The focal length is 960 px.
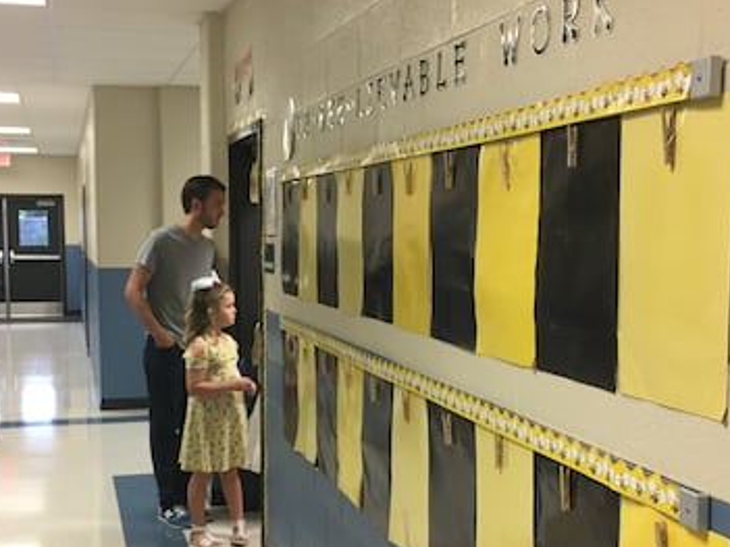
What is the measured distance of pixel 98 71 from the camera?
675 centimetres

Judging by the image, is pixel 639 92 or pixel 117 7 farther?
pixel 117 7

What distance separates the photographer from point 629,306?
140 centimetres

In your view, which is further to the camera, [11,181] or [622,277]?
[11,181]

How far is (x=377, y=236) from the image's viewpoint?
246cm

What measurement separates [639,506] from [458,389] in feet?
2.14

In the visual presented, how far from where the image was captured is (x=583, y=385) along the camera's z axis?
1.53m

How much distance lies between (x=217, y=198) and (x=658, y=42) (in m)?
2.97

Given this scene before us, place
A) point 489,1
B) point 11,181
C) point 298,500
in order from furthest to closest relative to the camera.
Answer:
point 11,181 > point 298,500 > point 489,1

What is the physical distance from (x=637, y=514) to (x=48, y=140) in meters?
12.2

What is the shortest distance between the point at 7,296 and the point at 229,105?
10786 mm

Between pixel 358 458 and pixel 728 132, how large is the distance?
1.66 metres

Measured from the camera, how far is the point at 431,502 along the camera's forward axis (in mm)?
2121

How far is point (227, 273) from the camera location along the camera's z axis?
479 cm

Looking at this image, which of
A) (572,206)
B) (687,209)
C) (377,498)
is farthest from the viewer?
(377,498)

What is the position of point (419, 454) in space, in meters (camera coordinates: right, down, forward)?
(0.13, 0.42, 2.20)

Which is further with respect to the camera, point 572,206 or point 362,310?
point 362,310

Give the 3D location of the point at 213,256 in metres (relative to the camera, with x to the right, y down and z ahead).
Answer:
(-0.69, -0.07, 4.33)

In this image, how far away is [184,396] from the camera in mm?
4344

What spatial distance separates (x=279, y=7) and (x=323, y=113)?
85cm

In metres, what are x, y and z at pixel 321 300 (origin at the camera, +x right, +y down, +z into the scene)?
(-0.14, 0.09, 3.00)

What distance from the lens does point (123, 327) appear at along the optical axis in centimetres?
743

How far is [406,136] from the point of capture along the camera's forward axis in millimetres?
2296
